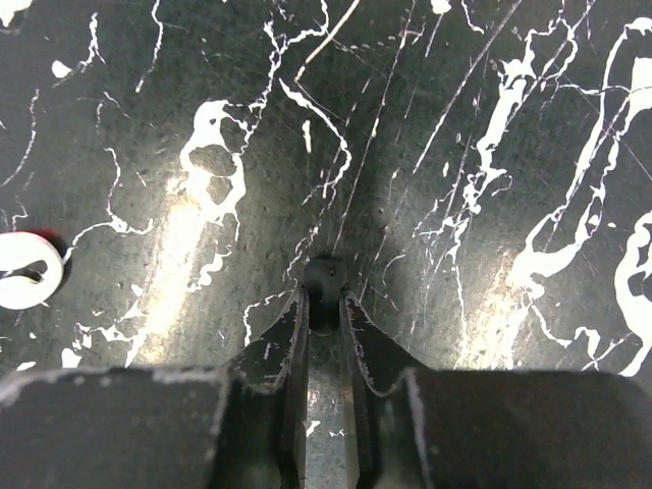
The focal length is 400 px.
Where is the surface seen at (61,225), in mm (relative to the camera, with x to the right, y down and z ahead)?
(-101, -9, 148)

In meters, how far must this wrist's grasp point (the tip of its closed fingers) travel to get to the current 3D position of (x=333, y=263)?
0.014

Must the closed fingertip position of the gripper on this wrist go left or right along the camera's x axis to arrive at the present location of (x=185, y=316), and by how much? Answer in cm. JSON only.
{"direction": "left", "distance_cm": 5.4}

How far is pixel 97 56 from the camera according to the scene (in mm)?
140

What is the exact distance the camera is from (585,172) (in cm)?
14.7

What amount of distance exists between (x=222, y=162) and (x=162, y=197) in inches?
1.02

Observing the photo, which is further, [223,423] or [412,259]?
[412,259]

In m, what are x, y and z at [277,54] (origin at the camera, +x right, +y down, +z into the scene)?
(-0.019, -0.069, 0.140)

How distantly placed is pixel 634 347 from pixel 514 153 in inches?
3.61

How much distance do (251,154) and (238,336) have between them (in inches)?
2.73

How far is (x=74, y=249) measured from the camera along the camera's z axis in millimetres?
150

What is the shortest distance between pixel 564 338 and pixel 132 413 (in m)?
0.166

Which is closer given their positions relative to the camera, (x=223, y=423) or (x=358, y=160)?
(x=223, y=423)

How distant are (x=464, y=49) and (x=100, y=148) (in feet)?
0.446

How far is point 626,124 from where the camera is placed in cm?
14.4

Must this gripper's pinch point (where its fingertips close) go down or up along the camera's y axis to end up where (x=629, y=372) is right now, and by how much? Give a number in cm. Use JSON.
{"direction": "down", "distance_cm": 3.0}

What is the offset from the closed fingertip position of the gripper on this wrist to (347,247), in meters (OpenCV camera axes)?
(0.008, -0.020, 0.001)

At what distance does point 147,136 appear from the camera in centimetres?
14.4

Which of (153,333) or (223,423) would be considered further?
(153,333)

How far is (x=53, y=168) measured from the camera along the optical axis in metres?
0.145

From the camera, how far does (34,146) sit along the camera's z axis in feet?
0.473

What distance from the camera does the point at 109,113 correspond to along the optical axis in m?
0.143

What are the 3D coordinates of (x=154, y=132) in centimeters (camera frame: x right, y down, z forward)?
(-6.4, -4.2, 14.4)

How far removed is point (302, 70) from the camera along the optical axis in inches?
5.56

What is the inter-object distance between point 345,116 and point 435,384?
12.1 centimetres
